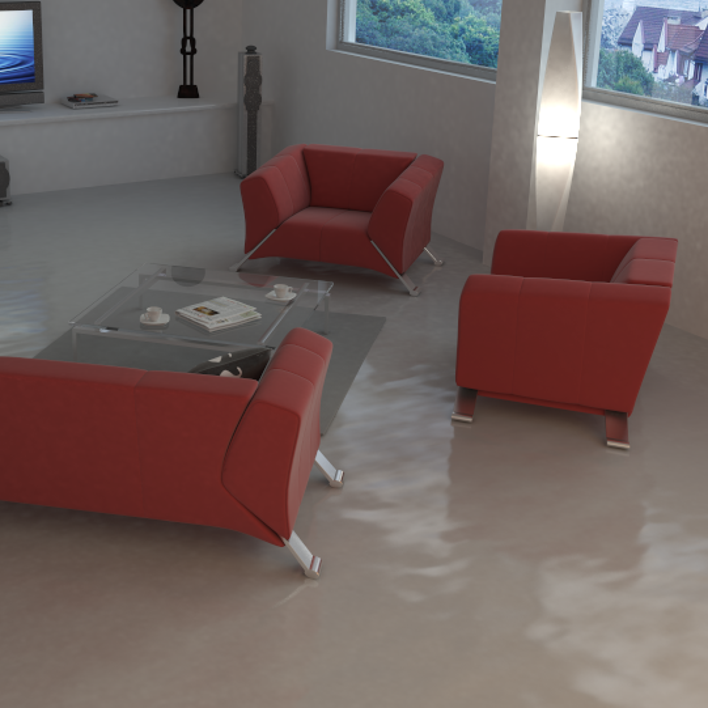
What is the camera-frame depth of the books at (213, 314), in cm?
609.1
